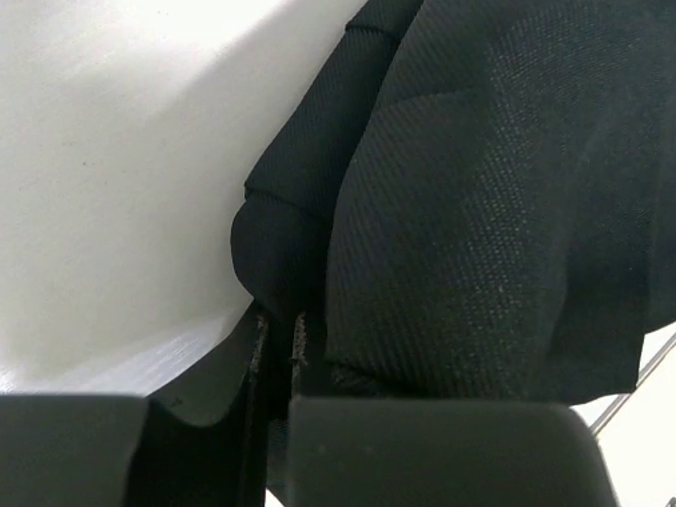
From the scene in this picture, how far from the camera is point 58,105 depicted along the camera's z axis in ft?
0.326

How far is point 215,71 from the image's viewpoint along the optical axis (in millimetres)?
117

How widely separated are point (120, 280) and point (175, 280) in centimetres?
1.4

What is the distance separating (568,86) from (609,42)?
0.93 inches

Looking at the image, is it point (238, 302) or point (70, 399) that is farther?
point (238, 302)

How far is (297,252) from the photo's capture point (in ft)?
0.428

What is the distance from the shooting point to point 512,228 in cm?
10.5

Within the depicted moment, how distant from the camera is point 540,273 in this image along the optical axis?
0.104m

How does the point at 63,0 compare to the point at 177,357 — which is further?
the point at 177,357

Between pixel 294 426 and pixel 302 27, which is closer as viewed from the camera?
pixel 294 426

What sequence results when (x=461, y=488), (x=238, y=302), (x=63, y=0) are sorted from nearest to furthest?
(x=461, y=488) < (x=63, y=0) < (x=238, y=302)

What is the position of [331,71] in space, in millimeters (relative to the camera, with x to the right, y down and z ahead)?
(-2, -47, 134)

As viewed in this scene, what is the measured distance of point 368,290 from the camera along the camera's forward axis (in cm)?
10.0

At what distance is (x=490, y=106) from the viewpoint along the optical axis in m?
0.111

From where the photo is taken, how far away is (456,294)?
0.320 feet

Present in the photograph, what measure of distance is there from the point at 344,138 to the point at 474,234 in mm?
47

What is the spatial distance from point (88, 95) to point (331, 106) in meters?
0.058

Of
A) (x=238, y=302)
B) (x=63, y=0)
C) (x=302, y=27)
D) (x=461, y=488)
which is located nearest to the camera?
(x=461, y=488)

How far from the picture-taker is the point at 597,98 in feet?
0.426

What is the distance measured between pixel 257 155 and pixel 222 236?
0.075ft

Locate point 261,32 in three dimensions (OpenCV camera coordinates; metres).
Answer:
(-0.018, -0.051, 0.119)

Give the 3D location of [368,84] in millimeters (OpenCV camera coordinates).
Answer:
(8, -43, 134)

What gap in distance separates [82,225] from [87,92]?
2.9cm
